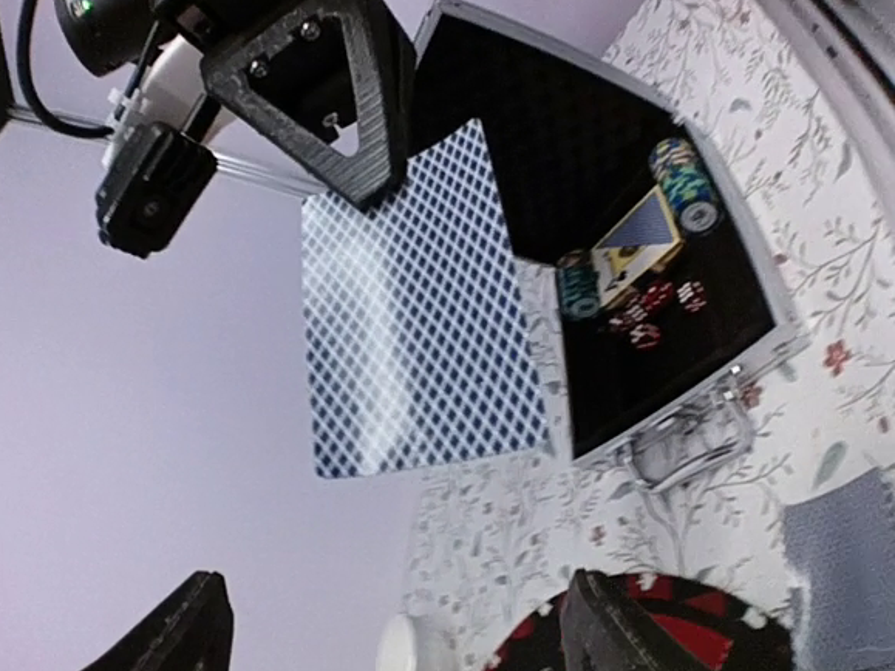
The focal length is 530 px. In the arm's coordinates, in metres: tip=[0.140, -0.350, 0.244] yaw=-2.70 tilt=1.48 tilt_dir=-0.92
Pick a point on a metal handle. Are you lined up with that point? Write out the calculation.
Metal handle: pixel (690, 418)
Spot straight below the gripper: (867, 606)
Gap right in the picture ~ -0.048 m
Gap up in the picture ~ 0.164 m
Picture right, in the arm's axes = (cos(yaw), sin(yaw)) = (cos(-2.70), sin(-2.70)) = (-0.904, -0.427)
Picture up, in the arm's axes = (-sin(yaw), cos(yaw)) = (0.427, -0.904)
Move = gap right * picture right + gap up * picture up = -0.048 * (-0.904, -0.427) + 0.164 * (0.427, -0.904) = (0.113, -0.128) m
Goal = tip + move = (0.140, -0.350) + (0.113, -0.128) = (0.253, -0.478) m
Length of the move = sqrt(0.113**2 + (-0.128)**2) = 0.171 m
Lined up (within 0.02 m)? 0.171 >= 0.02, so no
